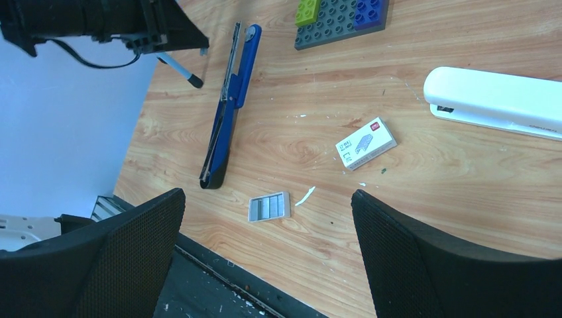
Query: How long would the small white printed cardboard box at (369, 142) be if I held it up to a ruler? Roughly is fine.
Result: About 5 cm.
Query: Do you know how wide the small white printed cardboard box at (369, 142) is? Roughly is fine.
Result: About 3 cm, judging by the image.
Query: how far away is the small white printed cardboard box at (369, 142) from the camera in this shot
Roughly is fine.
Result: Roughly 29 cm.
